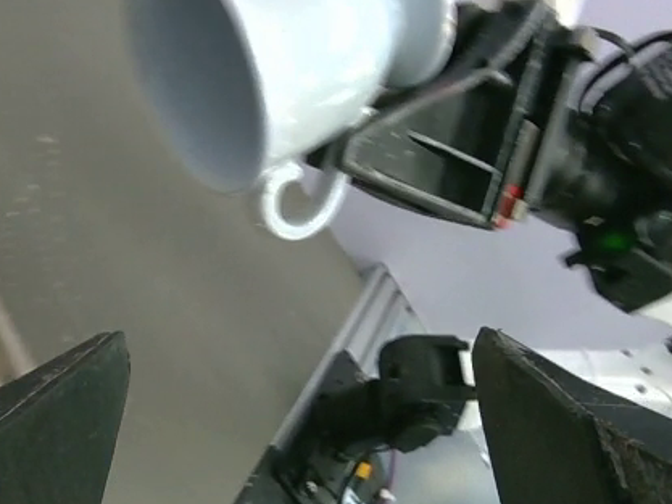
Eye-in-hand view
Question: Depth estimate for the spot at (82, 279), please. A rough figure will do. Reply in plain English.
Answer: The spot at (82, 279) lies at roughly 447 mm from the camera.

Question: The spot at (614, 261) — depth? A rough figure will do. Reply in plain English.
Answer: The distance from the camera to the spot at (614, 261) comes out to 372 mm.

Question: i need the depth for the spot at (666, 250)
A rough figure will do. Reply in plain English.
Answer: The camera is separated from the spot at (666, 250) by 369 mm.

